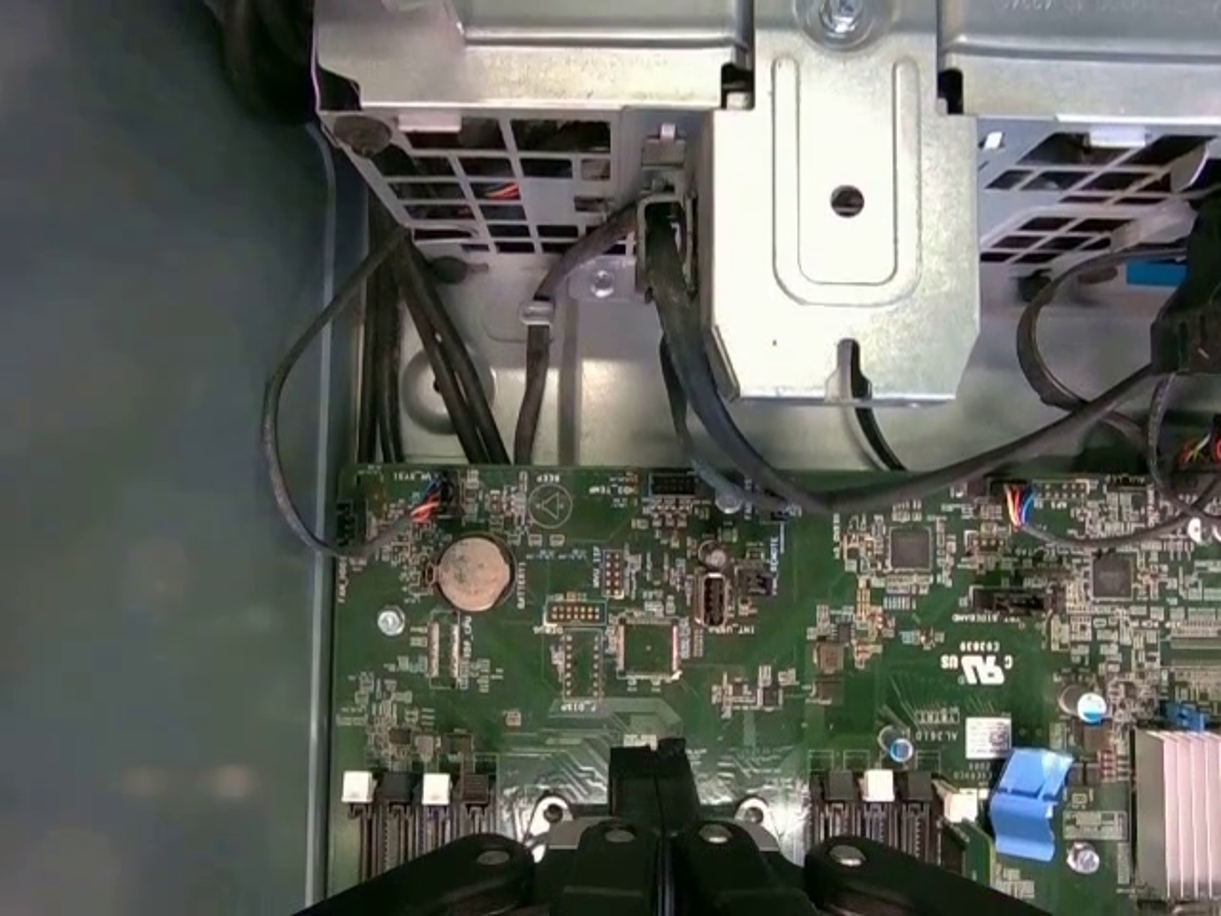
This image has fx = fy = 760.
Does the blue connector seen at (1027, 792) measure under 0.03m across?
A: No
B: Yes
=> B
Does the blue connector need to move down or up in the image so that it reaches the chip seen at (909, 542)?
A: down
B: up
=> B
